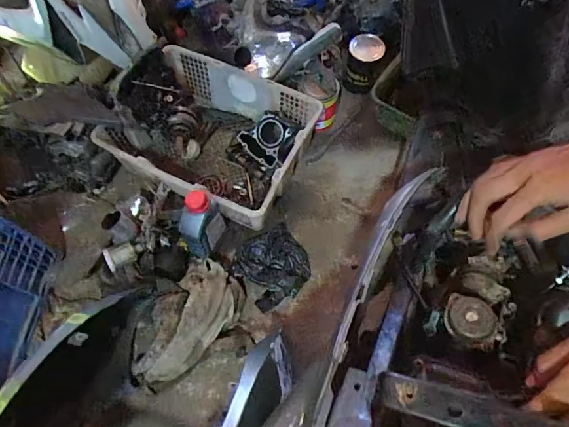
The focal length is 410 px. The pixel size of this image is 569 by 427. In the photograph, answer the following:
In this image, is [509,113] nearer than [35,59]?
Yes

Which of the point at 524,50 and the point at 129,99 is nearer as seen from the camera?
the point at 524,50

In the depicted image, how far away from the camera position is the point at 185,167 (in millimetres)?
1151

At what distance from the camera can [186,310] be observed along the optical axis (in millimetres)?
900

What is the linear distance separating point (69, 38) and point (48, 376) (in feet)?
2.549

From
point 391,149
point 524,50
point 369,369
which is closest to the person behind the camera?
point 369,369

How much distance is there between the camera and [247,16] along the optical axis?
3.924 ft

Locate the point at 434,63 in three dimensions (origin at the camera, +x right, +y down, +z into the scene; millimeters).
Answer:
(311, -312, 846)

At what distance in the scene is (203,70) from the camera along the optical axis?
1.147 m

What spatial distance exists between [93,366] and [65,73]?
0.802 meters

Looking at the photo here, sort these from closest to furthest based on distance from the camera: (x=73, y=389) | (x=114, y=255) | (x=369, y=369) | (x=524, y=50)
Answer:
(x=369, y=369)
(x=524, y=50)
(x=73, y=389)
(x=114, y=255)

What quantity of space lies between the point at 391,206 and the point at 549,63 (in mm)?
459

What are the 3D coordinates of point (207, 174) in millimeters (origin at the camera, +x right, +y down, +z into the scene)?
(-217, -109, 1144)

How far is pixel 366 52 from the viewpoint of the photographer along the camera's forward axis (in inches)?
44.89

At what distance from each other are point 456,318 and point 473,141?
0.529m

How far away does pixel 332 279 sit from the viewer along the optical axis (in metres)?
0.987

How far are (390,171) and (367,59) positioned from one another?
0.327m

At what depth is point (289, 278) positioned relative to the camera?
977 millimetres

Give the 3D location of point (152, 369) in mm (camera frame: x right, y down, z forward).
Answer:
(-276, 326, 849)

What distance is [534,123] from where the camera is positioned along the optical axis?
832mm

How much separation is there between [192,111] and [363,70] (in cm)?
50.0

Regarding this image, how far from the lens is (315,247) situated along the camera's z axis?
102.3cm

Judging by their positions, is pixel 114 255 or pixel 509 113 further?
pixel 114 255
